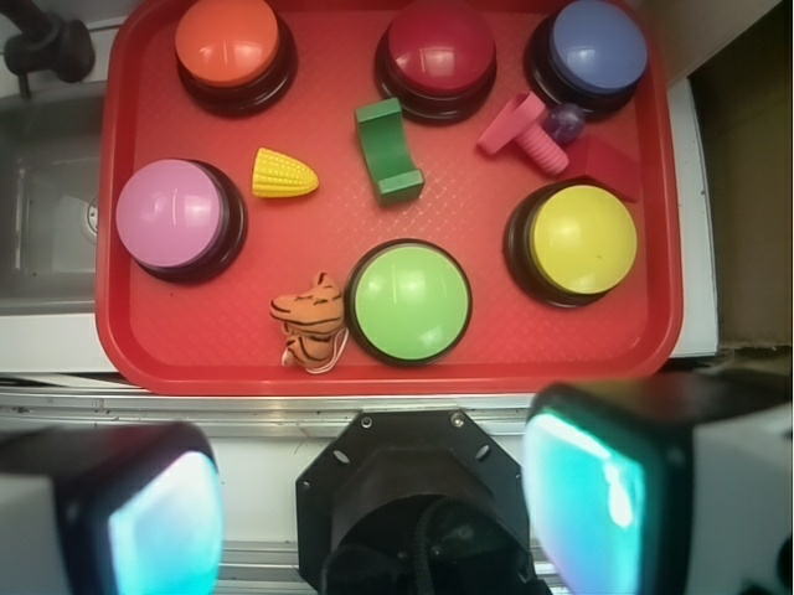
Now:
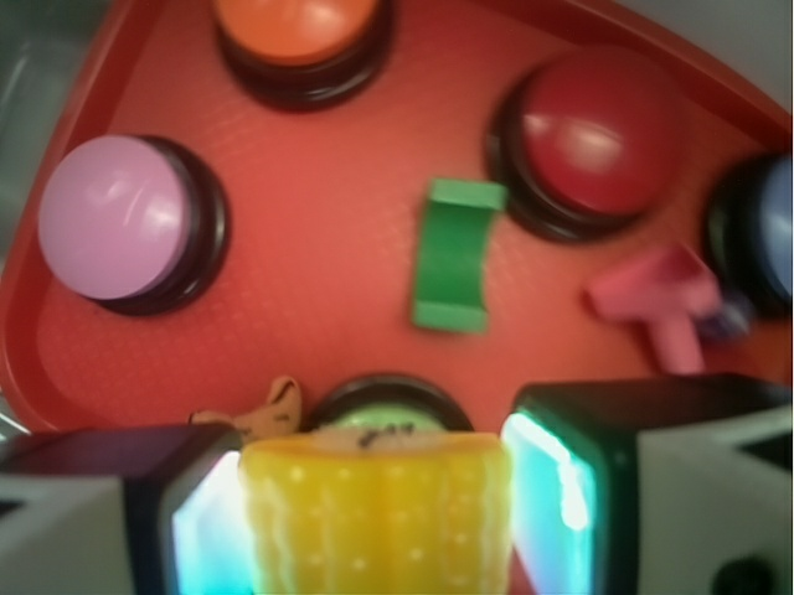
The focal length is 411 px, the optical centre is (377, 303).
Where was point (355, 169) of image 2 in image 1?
[306, 132]
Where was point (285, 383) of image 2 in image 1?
[320, 274]
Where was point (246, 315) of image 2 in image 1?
[275, 250]
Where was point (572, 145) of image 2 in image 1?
[428, 63]
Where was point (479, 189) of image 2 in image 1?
[385, 104]
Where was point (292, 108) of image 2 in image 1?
[251, 111]
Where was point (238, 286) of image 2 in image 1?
[263, 234]
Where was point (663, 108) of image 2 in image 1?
[467, 19]
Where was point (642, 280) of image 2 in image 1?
[502, 119]
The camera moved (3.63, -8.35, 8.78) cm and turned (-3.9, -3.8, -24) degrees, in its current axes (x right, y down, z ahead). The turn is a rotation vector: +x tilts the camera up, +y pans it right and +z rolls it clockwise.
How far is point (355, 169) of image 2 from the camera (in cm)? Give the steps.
Same point in image 1: (306, 132)
Lens distortion: small
Without the rotation = (306, 132) rotated by (3.9, 3.8, 24) degrees = (415, 91)
Shift in y = 91 - 169 = -78 px
Pixels from centre = 91 - 303 = -212 px
Depth = (focal length · move down - pixels from centre · move ahead) / shift = (411 · (-8.35) - (-212) · 8.78) / (-78) = (-3431.85 - (-1861.36)) / (-78) = -1570.49 / (-78) = 20.1 cm
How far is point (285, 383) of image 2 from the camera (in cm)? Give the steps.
Same point in image 1: (320, 274)
Lens distortion: small
Without the rotation = (320, 274) rotated by (3.9, 3.8, 24) degrees = (369, 232)
Shift in y = 232 - 383 = -151 px
Pixels from centre = 232 - 303 = -71 px
Depth = (focal length · move down - pixels from centre · move ahead) / shift = (411 · (-8.35) - (-71) · 8.78) / (-151) = (-3431.85 - (-623.38)) / (-151) = -2808.47 / (-151) = 18.6 cm
